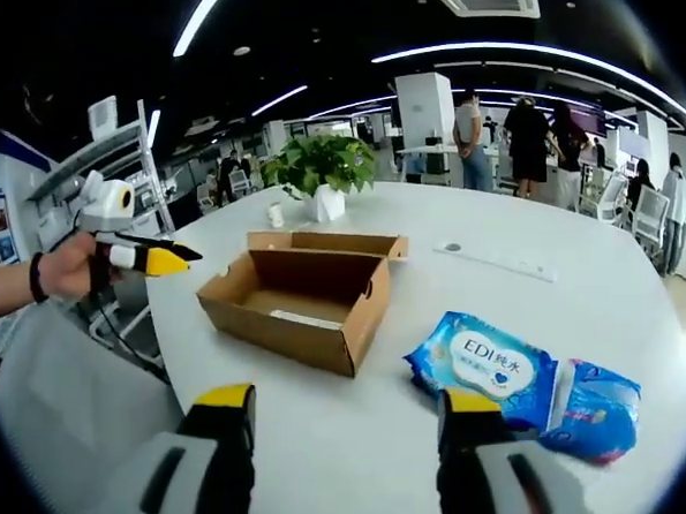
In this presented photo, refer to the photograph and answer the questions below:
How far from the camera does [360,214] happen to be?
82.1 cm

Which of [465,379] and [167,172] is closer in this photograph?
[465,379]

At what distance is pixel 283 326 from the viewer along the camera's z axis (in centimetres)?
28.0

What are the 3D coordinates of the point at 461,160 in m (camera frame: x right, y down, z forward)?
(1.388, -1.165, 2.477)

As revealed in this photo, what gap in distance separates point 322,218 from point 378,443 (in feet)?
2.325

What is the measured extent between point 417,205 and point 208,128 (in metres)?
6.216

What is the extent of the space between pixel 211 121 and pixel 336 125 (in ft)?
10.586

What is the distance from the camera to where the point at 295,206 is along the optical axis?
1101 mm

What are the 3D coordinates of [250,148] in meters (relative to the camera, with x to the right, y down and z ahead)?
(-2.394, -2.885, 5.588)

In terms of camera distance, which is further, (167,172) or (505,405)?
(167,172)

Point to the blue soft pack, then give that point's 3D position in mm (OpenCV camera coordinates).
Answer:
(524, 372), at (199, 122, 189)

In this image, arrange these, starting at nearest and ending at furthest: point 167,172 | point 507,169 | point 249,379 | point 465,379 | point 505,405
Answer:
point 505,405 < point 465,379 < point 249,379 < point 507,169 < point 167,172

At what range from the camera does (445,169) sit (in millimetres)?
4233

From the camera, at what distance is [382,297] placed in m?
0.341

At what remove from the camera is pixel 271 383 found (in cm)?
28.5

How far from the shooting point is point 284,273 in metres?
0.464

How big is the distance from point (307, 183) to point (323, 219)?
189 mm

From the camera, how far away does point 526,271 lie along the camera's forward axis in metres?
0.390
